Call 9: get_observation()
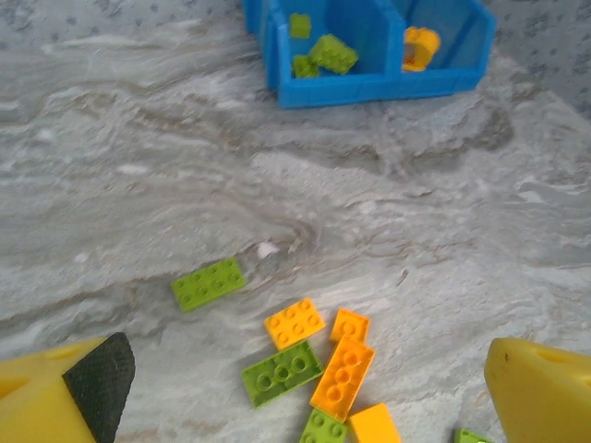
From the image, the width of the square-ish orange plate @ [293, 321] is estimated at 3.1 cm.
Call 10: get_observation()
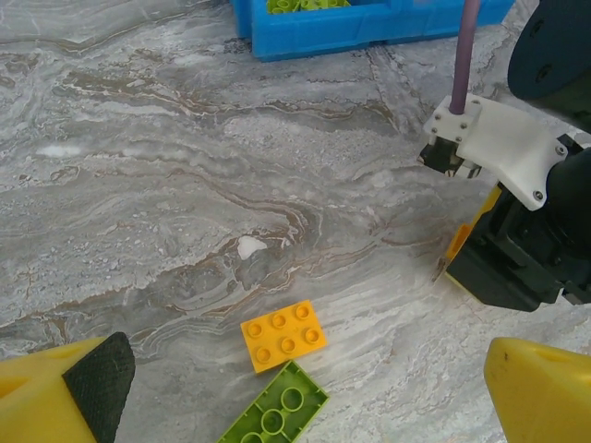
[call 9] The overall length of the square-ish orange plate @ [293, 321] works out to 4.9 cm.
